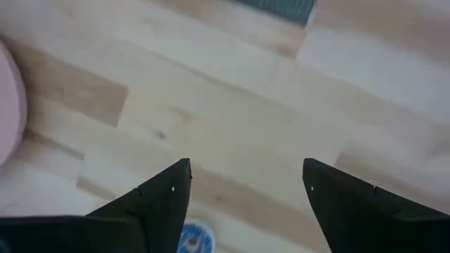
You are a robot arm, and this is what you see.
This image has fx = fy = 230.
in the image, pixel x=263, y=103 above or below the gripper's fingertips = above
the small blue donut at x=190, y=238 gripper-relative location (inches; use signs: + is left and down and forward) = (+1.9, +5.6, +3.6)
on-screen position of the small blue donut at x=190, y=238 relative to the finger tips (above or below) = below
